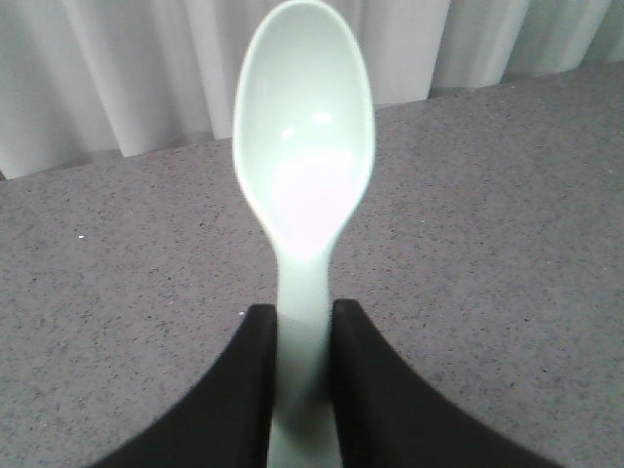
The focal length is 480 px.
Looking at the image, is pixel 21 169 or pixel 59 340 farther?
pixel 21 169

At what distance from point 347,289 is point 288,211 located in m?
0.389

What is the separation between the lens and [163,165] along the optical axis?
0.631 meters

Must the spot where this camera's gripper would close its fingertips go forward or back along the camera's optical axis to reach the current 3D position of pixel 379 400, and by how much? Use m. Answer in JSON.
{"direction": "back", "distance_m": 0.045}

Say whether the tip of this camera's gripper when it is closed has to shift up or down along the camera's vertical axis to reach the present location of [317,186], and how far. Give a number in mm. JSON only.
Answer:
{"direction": "up", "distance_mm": 38}

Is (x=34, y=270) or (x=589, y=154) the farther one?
(x=589, y=154)

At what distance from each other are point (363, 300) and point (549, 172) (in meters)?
0.298

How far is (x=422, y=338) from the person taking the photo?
0.472 m

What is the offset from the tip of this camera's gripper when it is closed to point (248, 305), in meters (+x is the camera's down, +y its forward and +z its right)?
(0.065, 0.380, -0.055)

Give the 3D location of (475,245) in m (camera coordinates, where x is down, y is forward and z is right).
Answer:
(0.034, 0.538, 0.193)

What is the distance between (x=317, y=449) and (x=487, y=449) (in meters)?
0.054

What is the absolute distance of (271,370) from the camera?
0.102 metres

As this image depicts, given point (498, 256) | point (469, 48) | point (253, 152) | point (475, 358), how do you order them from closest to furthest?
point (253, 152) < point (475, 358) < point (498, 256) < point (469, 48)

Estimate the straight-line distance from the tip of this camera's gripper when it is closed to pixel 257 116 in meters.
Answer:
0.063

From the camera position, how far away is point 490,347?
0.464m

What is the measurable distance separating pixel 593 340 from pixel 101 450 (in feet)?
1.511

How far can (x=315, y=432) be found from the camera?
0.106 metres

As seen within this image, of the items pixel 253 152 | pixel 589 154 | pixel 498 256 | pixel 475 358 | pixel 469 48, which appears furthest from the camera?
pixel 469 48

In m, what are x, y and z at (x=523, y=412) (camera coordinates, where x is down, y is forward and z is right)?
(0.174, 0.427, 0.194)

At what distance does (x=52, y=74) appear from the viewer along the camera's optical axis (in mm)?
599

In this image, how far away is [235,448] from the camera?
0.063 m

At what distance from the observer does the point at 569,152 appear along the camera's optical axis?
62.0 cm

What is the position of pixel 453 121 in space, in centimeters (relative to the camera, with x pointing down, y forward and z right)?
(-12.7, 66.4, 20.9)

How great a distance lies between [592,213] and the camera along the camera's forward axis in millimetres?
558

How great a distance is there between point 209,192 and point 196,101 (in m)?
0.139

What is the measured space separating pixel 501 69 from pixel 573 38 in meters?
0.111
